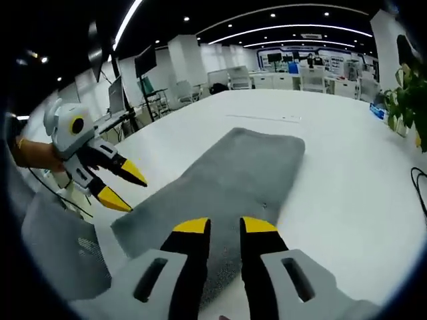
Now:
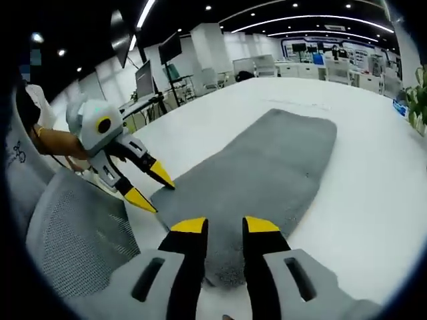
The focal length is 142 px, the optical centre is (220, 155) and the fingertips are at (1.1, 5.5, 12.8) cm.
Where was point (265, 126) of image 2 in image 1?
[226, 148]
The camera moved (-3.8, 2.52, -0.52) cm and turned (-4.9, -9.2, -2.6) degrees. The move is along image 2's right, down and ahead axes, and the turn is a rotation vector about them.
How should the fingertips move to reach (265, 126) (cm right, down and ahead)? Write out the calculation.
Same point in image 1: (226, 148)
Lens distortion: too large to triangulate
Depth ≈ 31.0 cm
Right of the camera ≈ 10.3 cm
Down from the camera ≈ -6.8 cm
Offset = (right, down, depth) - fingertips = (10.3, -6.8, 31.0) - (1.1, 5.5, 12.8) = (9.2, -12.3, 18.2) cm
If I closed now, would that point be between the fingertips? no
